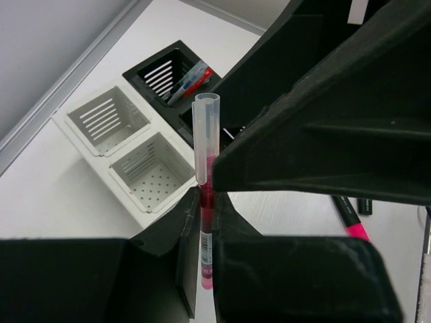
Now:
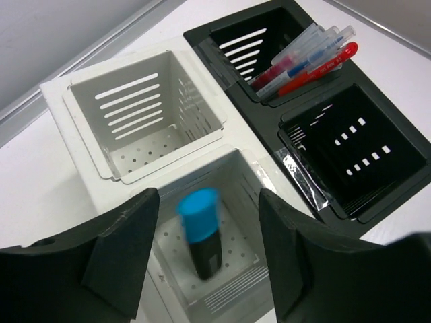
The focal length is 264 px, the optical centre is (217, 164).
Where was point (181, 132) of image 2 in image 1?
[134, 129]
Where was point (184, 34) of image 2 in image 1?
[122, 74]
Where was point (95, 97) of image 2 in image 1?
[80, 117]
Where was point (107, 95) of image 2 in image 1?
[86, 115]
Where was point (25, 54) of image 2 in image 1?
[17, 93]
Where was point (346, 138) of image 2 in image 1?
hidden
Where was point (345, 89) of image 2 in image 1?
hidden
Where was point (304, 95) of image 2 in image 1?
[191, 98]
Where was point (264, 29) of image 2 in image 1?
[170, 60]
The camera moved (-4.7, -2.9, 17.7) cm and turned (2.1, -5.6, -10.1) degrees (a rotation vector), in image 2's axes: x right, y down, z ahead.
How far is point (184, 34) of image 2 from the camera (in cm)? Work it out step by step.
In image 1: (122, 74)
Lens distortion: small
Without the rotation = (122, 74) rotated by (-2.1, 5.6, 10.1) degrees = (167, 74)
Disparity in y = 74 - 34 = 40 px
Pixels from centre = 74 - 164 = -90 px
Depth = (focal length × move down - pixels from centre × move ahead) / disparity = (264 × (-2.9) - (-90) × 17.7) / 40 = (-765.6 - (-1593)) / 40 = 827.4 / 40 = 20.7 cm
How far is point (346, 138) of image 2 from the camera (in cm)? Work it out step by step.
In image 1: hidden, so can't triangulate
Depth by eye ≈ 23.2 cm
